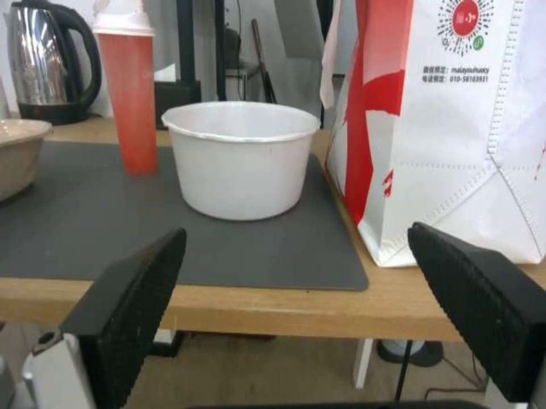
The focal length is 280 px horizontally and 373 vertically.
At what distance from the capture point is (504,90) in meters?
0.255

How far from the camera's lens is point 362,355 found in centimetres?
106.9

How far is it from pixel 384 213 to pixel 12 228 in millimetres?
431

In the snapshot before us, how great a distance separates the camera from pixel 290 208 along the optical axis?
1.315ft

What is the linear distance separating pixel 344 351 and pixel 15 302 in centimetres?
121.2

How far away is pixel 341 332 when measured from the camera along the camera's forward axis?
0.806ft

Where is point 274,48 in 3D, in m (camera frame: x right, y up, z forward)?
(0.010, 1.212, 2.824)

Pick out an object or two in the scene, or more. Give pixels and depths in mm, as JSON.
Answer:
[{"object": "bag", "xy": [454, 130], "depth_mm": 262}, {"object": "white bowl", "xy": [242, 159], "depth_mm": 327}]

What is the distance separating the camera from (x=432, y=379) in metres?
1.143

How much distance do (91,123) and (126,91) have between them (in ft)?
1.457

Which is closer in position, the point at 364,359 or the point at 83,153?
the point at 83,153

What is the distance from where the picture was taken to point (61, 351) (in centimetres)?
6.5

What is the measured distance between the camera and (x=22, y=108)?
28.35 inches

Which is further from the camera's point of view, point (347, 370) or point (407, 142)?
point (347, 370)

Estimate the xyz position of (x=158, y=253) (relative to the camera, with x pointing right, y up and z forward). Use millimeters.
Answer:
(-42, -13, 99)

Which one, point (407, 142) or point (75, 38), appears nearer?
point (407, 142)

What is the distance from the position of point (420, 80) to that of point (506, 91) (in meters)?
0.082

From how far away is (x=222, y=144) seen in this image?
1.047ft
